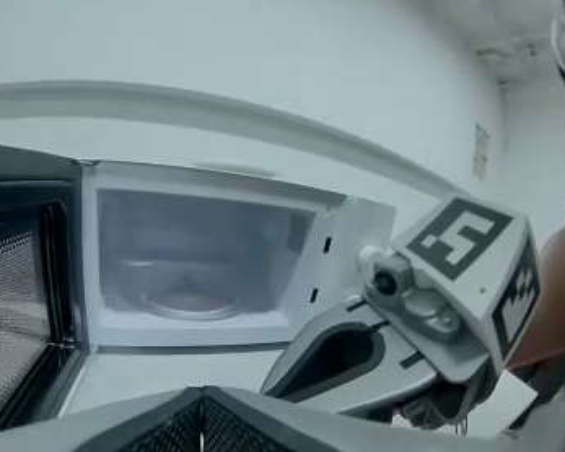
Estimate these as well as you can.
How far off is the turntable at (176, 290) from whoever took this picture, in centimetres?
Somewhere near 40.0 centimetres.
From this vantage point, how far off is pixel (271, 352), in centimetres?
I'd say 35.9 centimetres.
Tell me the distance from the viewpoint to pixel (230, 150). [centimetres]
Maybe 139.2 centimetres.
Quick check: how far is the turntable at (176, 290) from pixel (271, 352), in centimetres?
Roughly 19.9 centimetres in a straight line.
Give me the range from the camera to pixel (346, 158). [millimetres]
1759 millimetres from the camera.
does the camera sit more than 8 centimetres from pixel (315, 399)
Yes
